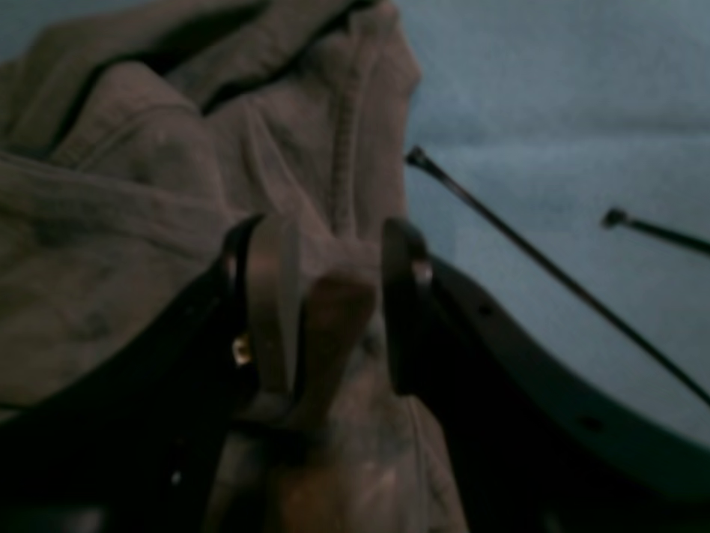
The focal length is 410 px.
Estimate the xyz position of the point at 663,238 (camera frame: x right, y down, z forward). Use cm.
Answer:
(11.6, -1.1, 15.9)

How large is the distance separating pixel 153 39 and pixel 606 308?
18.9 cm

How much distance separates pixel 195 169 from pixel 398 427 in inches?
4.04

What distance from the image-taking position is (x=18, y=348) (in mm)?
129

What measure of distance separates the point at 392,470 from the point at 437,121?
0.12 meters

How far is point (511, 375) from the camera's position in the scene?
0.204 ft

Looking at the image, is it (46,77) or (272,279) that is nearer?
(272,279)

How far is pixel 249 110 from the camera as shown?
15.2 cm

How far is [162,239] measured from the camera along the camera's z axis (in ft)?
0.41

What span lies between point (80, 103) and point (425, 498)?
0.555 ft

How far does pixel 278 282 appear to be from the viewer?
0.08 m

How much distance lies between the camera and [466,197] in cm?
15.8

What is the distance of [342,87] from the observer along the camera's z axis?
0.498 feet

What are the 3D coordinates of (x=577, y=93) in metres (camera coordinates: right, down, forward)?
(0.084, -0.066, 0.160)

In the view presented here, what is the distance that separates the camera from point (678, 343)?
0.16 metres

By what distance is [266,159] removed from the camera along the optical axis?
152 mm

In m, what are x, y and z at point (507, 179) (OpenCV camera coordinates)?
(0.058, -0.033, 0.159)

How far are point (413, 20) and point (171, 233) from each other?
121 millimetres

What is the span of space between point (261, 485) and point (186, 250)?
7.7 cm
